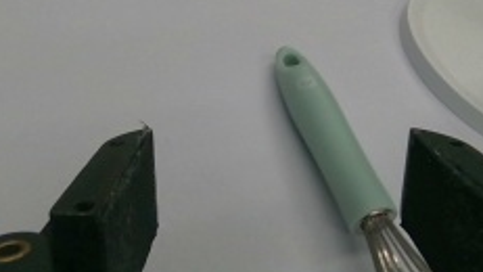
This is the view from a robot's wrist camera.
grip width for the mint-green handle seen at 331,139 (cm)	2.3
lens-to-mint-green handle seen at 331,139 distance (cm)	21.7
